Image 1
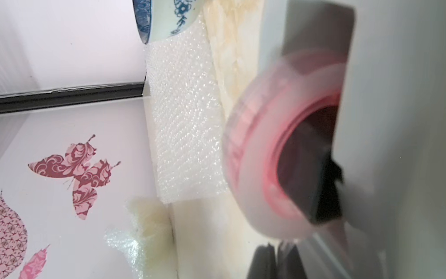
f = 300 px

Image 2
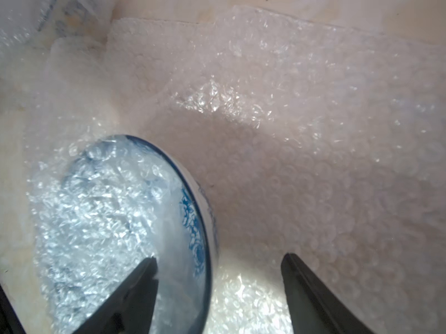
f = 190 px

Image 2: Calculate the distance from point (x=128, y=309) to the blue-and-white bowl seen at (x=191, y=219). 37 millimeters.
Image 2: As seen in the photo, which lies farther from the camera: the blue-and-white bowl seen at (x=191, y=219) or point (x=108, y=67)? Point (x=108, y=67).
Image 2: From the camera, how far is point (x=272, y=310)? 120 millimeters.
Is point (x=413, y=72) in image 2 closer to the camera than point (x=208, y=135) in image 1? Yes.
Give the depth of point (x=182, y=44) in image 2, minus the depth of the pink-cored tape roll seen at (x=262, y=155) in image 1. 100 millimeters.
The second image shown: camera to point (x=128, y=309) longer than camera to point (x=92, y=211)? No.
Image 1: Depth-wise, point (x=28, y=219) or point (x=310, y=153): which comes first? Point (x=310, y=153).
